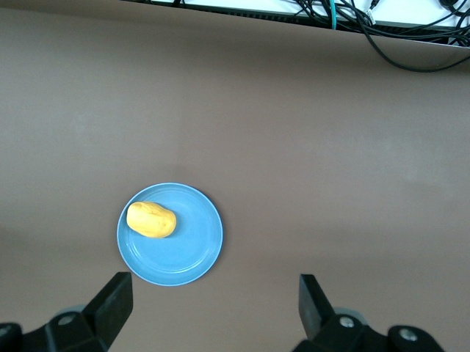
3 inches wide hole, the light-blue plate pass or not no
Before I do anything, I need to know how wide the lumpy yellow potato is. approximately 2.3 inches
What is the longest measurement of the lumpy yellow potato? approximately 3.5 inches
